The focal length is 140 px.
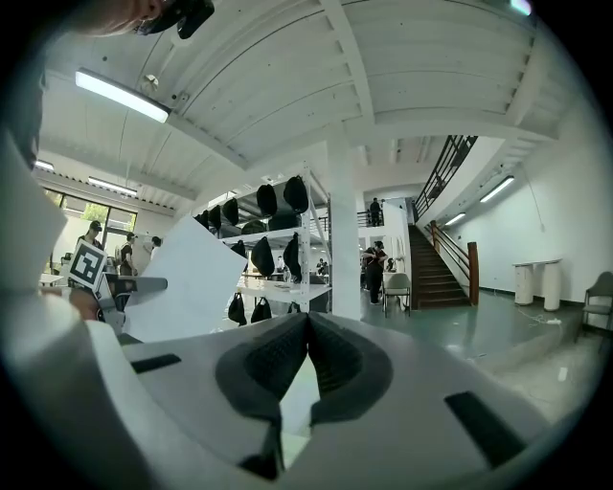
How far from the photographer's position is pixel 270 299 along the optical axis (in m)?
0.90

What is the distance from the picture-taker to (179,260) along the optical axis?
252mm

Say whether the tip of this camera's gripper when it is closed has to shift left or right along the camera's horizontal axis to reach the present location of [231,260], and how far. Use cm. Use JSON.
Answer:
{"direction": "left", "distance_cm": 18.1}

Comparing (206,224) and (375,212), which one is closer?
(206,224)

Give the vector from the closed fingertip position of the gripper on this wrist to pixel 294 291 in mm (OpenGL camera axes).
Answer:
(-70, -265, -799)

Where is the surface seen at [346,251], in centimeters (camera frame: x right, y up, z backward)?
(33.4, -7.4, -118.8)

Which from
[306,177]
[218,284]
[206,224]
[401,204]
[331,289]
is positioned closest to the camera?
[218,284]

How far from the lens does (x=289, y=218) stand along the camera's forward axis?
1.19 m

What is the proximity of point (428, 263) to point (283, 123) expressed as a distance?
4.36 meters

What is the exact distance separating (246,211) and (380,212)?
5.86 m

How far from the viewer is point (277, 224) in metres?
1.19

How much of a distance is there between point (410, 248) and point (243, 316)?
2.99 m

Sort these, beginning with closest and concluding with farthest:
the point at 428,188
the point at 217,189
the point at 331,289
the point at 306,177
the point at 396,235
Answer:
the point at 306,177 → the point at 331,289 → the point at 217,189 → the point at 396,235 → the point at 428,188

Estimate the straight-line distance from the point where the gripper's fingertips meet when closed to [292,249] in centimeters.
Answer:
70.6

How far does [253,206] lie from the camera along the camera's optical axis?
4.820 feet

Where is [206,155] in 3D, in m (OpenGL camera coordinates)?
(-1.592, 1.386, -1.822)

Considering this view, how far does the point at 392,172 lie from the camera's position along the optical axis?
550.9 cm

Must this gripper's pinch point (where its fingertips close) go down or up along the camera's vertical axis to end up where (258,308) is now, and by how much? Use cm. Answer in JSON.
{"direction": "down", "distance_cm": 38.4}

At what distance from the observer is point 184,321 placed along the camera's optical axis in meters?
0.23

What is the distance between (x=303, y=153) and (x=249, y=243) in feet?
4.25

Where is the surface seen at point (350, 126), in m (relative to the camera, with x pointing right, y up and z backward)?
(0.501, 1.331, -1.362)

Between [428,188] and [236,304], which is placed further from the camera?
[428,188]

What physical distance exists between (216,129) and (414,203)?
22.984ft

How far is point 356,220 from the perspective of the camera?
119.2cm

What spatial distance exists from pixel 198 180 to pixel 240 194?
218.4cm

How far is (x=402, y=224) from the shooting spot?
259.3cm

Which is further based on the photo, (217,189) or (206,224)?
(217,189)
